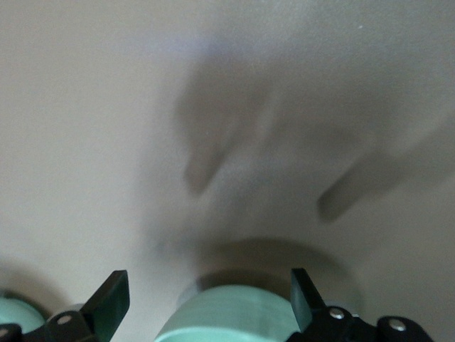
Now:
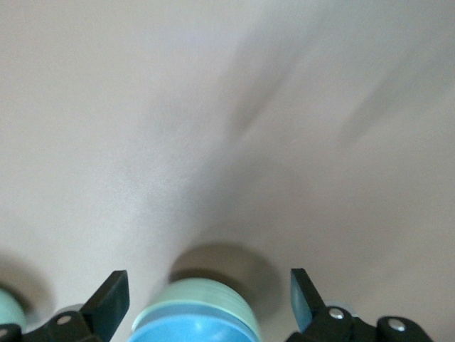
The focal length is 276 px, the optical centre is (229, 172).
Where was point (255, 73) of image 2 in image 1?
out of view
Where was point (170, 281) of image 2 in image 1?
[201, 286]
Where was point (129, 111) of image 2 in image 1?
[84, 41]
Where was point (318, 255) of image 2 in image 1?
[430, 241]
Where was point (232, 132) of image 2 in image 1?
[246, 37]
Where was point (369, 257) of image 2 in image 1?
out of view
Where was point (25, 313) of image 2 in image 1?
hidden
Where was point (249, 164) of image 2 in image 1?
[286, 93]
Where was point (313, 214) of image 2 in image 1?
[415, 170]
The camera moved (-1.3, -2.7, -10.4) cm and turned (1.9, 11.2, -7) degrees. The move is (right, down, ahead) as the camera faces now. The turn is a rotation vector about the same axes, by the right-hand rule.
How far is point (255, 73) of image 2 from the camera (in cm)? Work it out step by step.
Match in image 1: out of view, so can't triangulate
Depth: about 21.6 cm
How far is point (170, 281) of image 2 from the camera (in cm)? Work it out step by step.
Match in image 1: (201, 286)
Lens distortion: small
Corrected for the turn = (201, 286) rotated by (-1.9, -11.2, 7) degrees = (129, 294)
Shift in x = 129 - 170 = -41 px
Pixels from centre = 129 - 229 = -100 px
Depth = (focal length * move right - pixels from centre * move ahead) / shift = (276 * (-1.3) - (-100) * (-10.4)) / (-41) = (-358.8 - 1040) / (-41) = -1398.8 / (-41) = 34.1 cm
